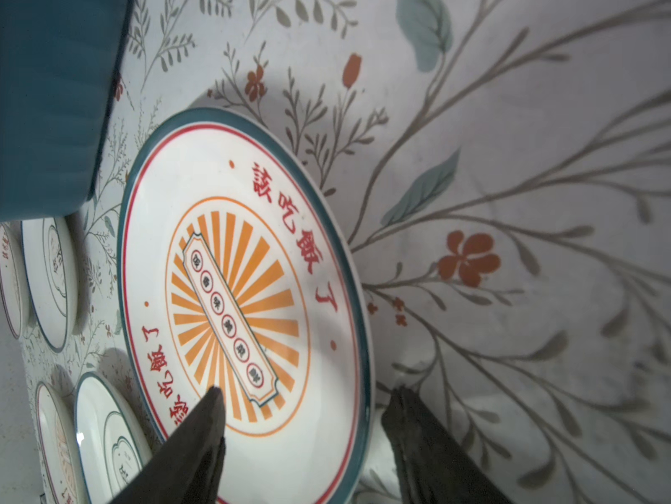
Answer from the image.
Relative to the camera, the sunburst plate seen at (243, 284) sits at a depth of 13.0 cm.
Relative to the camera, point (328, 255) sits at a depth of 9.4 cm.
The estimated depth of point (30, 77) from the camera is 14.1 cm.
Measured point to point, the sunburst plate seen at (243, 284) and point (465, 463) are 10.1 cm apart.
From point (343, 258) to point (30, 77) it is 20.5 cm.
In the depth comparison of point (465, 463) and point (288, 287), the closer one is point (465, 463).
